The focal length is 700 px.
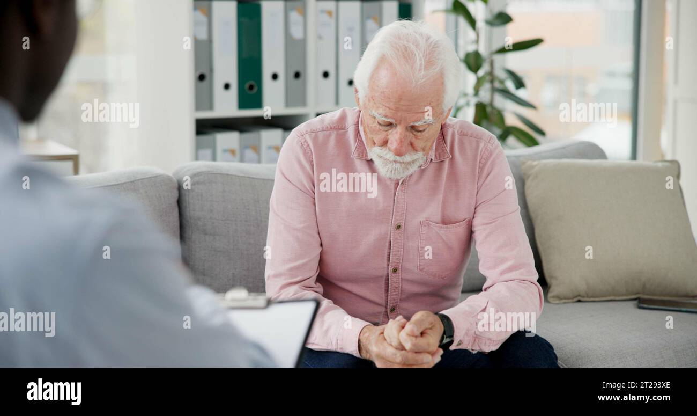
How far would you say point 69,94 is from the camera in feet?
8.68

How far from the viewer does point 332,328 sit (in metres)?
1.36

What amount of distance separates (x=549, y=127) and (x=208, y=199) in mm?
2243

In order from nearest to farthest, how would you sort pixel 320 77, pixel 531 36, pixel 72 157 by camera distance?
pixel 72 157
pixel 320 77
pixel 531 36

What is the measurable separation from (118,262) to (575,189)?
1.75m

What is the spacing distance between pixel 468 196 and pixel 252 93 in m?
1.34

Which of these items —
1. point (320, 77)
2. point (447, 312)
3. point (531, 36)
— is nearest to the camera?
point (447, 312)

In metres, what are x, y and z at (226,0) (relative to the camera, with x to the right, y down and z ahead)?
(-0.43, -0.74, 2.47)

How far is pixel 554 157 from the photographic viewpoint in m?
2.18

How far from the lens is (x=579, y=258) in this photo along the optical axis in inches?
75.5

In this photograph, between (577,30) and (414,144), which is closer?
(414,144)

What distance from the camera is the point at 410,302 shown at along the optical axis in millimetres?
1538

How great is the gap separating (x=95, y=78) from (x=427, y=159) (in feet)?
5.60

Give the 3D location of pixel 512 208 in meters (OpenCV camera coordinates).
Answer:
(0.36, 0.00, 1.52)

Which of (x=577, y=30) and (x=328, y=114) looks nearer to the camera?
(x=328, y=114)

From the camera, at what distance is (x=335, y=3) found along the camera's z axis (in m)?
2.68

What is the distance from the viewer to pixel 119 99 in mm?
2752

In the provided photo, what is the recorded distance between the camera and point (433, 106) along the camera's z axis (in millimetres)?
1446

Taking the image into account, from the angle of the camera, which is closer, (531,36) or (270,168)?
(270,168)

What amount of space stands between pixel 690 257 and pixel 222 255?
1292mm

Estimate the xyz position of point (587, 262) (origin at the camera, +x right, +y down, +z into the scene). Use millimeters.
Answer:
(659, 151, 1915)

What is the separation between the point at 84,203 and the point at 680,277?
185 cm

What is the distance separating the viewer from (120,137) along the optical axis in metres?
2.79
